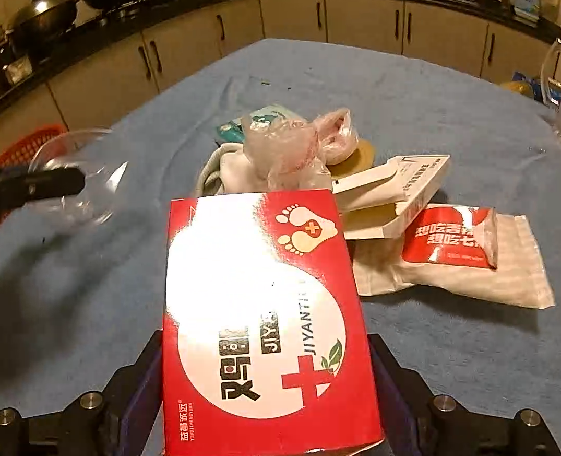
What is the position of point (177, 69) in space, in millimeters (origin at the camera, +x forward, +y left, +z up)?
(1122, 399, 641)

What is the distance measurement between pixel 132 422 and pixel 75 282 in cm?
18.1

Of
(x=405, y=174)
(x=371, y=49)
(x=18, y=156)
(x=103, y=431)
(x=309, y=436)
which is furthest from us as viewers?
(x=371, y=49)

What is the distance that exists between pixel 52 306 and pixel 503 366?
30.9cm

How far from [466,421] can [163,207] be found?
24.9cm

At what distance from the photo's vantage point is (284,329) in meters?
0.105

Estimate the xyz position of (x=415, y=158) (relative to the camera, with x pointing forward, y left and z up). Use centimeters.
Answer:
(22.6, -10.3, 5.4)

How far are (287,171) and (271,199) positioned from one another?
41mm

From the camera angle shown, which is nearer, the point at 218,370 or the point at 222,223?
the point at 218,370

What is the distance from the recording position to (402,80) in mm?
408

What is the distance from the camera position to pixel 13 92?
23.28 inches

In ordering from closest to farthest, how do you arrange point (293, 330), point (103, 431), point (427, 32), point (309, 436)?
point (103, 431) → point (309, 436) → point (293, 330) → point (427, 32)

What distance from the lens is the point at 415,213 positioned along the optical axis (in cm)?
17.9

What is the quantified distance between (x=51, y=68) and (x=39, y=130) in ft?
1.519

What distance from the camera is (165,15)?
95.3cm

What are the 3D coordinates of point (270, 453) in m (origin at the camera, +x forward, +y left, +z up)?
(0.080, 0.002, -0.068)

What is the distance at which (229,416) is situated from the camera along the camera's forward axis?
0.087 metres

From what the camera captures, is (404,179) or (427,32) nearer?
(404,179)

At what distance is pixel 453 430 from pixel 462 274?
0.121m

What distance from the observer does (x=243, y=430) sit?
84 millimetres

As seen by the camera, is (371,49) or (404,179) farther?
(371,49)

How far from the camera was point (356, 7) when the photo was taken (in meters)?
1.171

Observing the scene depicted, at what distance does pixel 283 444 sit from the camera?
82 mm
